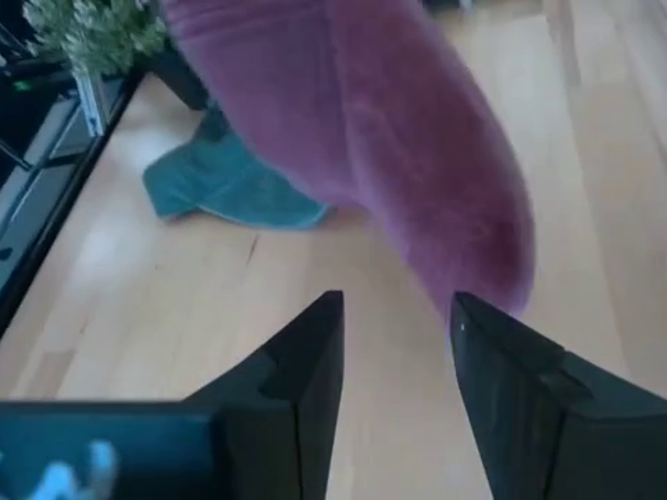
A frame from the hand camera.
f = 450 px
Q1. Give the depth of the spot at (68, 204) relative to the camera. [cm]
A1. 48.0 cm.

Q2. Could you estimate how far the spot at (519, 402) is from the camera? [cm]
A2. I'd say 7.1 cm.

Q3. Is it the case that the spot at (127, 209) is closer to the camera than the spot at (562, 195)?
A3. Nope.

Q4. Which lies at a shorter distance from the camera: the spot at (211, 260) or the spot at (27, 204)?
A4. That would be the spot at (211, 260).

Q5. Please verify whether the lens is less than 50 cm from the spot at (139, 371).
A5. Yep.

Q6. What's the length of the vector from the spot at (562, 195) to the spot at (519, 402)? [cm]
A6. Looks like 25.0 cm.

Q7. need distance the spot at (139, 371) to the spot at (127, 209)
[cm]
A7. Straight line: 17.8 cm.

